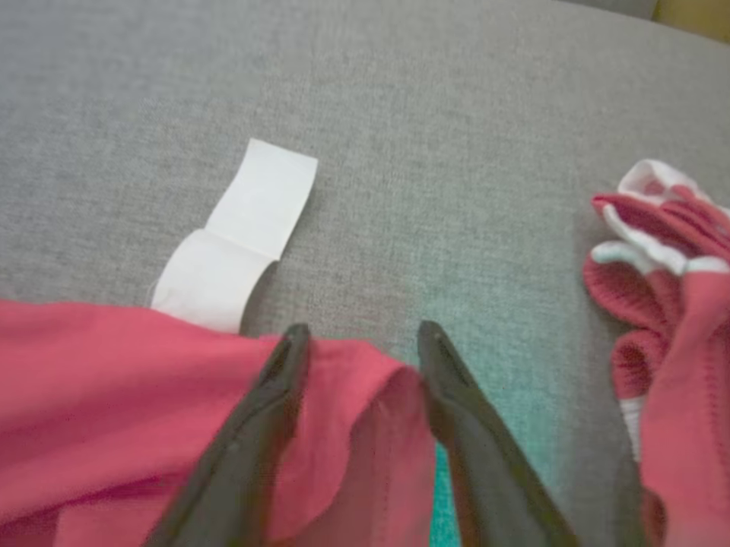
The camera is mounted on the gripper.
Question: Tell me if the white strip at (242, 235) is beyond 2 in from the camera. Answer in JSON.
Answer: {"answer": true}

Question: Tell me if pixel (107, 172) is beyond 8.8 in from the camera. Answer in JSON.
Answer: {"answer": false}

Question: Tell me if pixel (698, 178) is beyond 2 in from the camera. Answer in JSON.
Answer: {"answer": true}

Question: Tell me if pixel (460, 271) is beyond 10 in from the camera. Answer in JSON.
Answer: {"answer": false}

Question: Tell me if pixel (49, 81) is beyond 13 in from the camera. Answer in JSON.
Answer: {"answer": false}

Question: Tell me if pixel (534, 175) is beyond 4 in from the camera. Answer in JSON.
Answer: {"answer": true}

